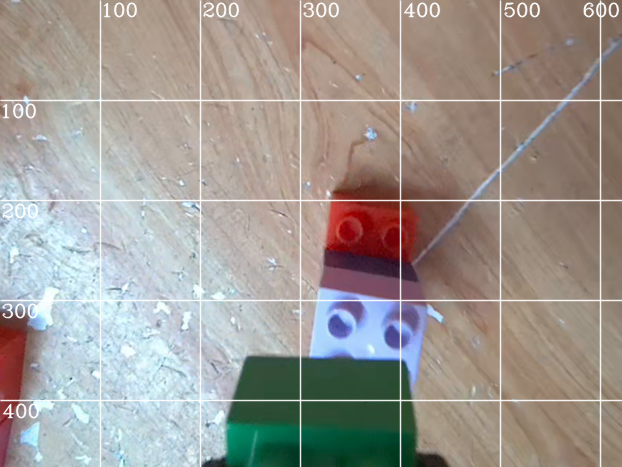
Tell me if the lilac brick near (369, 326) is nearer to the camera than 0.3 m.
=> Yes
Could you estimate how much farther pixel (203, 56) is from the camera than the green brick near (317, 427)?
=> 0.110 m
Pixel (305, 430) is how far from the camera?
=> 0.084 m
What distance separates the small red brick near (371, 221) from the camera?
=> 0.187 m
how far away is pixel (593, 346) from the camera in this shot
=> 0.213 m
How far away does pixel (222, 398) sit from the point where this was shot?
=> 0.226 m
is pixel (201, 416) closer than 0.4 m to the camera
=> Yes
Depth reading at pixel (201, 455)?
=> 0.232 m
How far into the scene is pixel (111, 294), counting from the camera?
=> 0.218 m
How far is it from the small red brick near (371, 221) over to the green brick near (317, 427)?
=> 0.110 m
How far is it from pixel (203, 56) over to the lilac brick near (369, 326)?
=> 0.113 m
